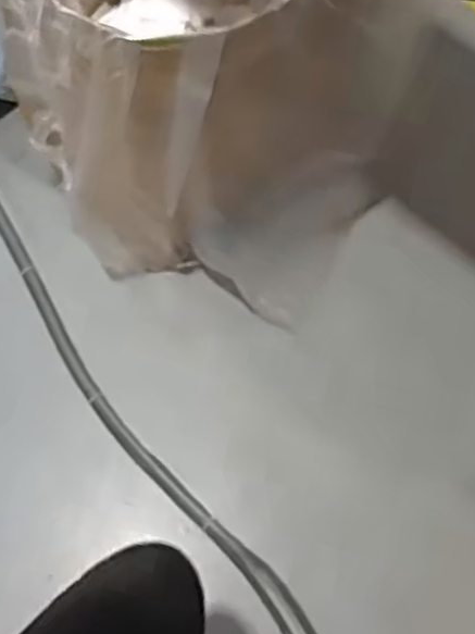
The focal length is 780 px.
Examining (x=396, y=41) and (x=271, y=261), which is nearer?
(x=396, y=41)

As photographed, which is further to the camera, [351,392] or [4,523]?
[351,392]

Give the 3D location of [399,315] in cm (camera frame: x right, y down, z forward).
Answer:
(30.2, -0.6, 148.6)

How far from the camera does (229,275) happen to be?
1459 mm

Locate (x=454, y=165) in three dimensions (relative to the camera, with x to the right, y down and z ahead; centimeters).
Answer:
(44.4, -31.0, 158.1)

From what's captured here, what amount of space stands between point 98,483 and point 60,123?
61.1 centimetres

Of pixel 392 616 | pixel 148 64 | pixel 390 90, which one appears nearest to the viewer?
pixel 148 64

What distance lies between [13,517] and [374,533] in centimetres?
64.6

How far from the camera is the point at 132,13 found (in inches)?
57.40

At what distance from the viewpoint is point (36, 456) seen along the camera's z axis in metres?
1.418

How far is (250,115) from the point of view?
1102 millimetres

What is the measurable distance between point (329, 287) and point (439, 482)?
1.324ft

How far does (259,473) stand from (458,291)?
1.636 feet

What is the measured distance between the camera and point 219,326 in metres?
1.480

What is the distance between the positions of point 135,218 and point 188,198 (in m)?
0.155

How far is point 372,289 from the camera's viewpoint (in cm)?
147.9

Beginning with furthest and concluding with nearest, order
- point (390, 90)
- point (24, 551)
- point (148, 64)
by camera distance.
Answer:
point (390, 90), point (24, 551), point (148, 64)

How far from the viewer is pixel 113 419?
1372mm

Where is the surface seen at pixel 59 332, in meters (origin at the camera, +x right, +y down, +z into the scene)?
(-0.320, 0.024, 1.420)

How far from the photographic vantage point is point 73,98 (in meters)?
1.018

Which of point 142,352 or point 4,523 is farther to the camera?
point 142,352

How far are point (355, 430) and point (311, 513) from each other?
0.172m

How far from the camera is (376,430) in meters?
1.511
